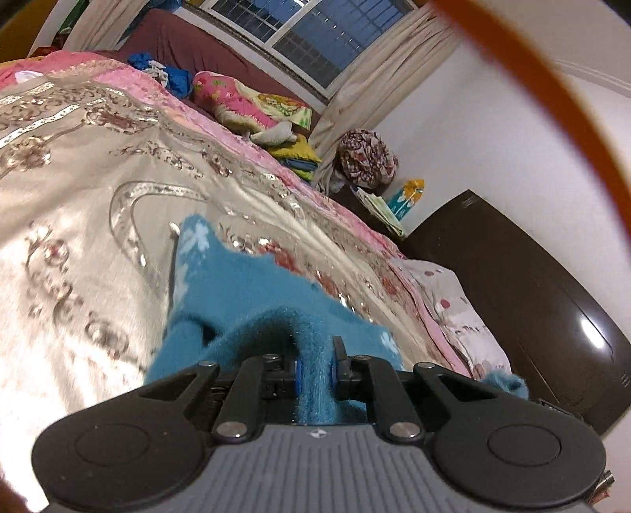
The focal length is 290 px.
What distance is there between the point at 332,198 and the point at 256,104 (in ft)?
3.016

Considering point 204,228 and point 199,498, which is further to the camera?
point 204,228

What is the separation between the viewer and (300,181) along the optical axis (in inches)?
49.54

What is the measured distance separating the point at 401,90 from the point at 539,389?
92.88 inches

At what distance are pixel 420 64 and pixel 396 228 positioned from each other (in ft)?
5.058

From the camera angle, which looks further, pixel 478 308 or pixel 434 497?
pixel 478 308

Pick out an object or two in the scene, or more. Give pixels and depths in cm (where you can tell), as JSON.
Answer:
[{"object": "beige floral bedspread", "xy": [79, 237], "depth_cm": 21.9}, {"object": "small teal fleece garment", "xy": [241, 292], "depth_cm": 31.2}, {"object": "dark wooden cabinet", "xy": [532, 300], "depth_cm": 111.2}, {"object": "window", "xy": [316, 43]}]

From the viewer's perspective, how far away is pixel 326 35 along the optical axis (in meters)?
1.841

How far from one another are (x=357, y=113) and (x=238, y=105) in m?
0.998

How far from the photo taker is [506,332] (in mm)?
1120

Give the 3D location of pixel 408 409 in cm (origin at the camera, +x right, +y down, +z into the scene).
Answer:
(2.3, 3.5, 6.8)

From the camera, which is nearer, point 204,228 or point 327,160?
point 204,228

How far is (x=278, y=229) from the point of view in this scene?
0.642m

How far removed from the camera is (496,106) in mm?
1658

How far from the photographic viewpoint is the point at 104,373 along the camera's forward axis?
0.532 feet

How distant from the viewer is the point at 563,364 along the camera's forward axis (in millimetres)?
880

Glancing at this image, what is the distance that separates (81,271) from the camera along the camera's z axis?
201 mm

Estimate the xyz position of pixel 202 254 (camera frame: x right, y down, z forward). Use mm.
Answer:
(-118, -20, 287)
